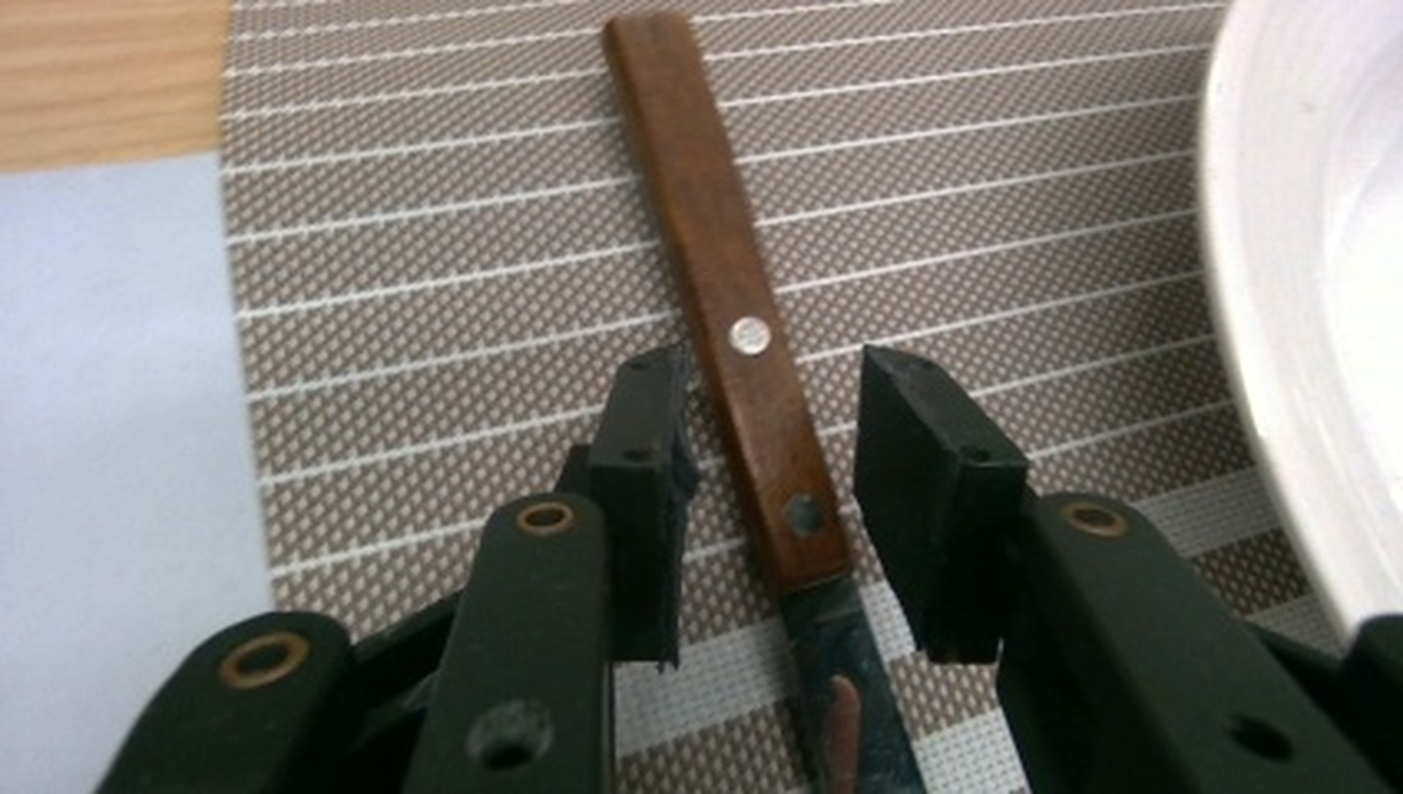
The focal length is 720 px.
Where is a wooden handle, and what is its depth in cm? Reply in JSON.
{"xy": [650, 44], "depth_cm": 12.4}
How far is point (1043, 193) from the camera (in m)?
0.142
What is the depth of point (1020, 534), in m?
0.073
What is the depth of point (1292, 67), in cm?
11.6
